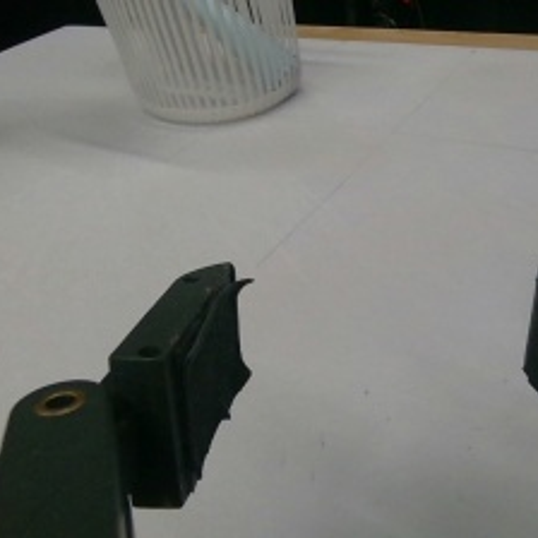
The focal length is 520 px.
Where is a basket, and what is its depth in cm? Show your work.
Location: (200, 56)
Opposite edges: (123, 62), (299, 62)
Span in the image = 299 - 123 = 176 px
True span: about 11.5 cm
Distance = focal length * true span / span in the image = 520 * 11.5 / 176 = 34.0 cm
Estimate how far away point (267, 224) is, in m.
0.254
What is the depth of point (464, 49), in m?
0.402
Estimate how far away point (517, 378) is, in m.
0.171
